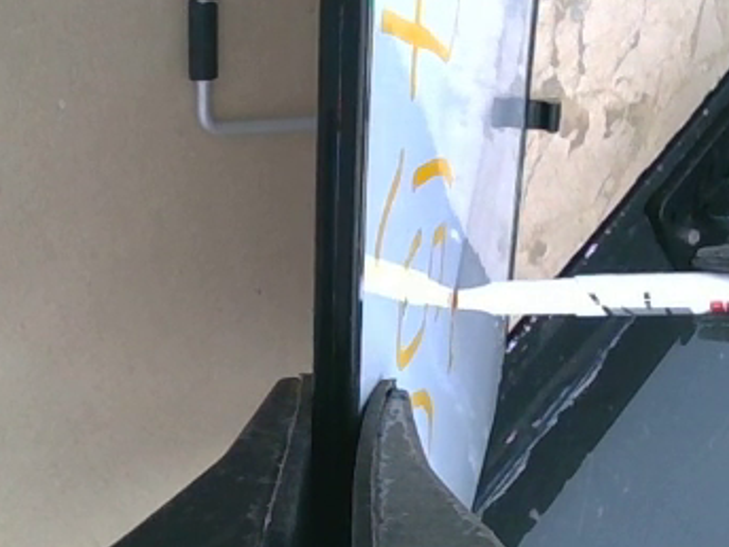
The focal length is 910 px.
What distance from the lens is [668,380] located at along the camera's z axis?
0.567 meters

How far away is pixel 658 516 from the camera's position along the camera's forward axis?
60.8 centimetres

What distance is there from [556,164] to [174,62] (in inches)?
8.40

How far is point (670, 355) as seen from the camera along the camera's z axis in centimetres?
56.1

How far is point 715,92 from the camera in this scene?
521 millimetres

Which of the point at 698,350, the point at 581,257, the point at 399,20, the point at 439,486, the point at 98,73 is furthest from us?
the point at 698,350

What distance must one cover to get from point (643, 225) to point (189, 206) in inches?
11.25

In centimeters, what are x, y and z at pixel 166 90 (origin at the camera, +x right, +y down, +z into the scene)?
(-6.8, -6.3, 31.3)

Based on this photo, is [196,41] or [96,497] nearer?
[196,41]

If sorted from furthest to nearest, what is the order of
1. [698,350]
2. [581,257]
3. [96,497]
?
[698,350] → [581,257] → [96,497]

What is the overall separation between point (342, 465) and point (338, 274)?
0.026 m

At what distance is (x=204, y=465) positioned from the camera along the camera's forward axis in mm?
369

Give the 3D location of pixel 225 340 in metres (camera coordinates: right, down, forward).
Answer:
(-0.054, 0.026, 0.359)

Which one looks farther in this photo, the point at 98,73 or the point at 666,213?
the point at 666,213

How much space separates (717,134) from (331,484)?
462mm

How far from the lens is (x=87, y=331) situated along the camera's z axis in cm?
32.2

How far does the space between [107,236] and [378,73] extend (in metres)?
0.219

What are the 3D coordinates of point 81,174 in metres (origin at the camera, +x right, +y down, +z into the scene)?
(-0.094, -0.033, 0.304)

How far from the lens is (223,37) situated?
0.321 meters

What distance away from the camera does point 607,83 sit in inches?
18.07

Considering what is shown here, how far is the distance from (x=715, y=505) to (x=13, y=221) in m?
0.552

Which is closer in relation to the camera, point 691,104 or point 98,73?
point 98,73

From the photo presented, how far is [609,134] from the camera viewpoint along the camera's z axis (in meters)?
0.471
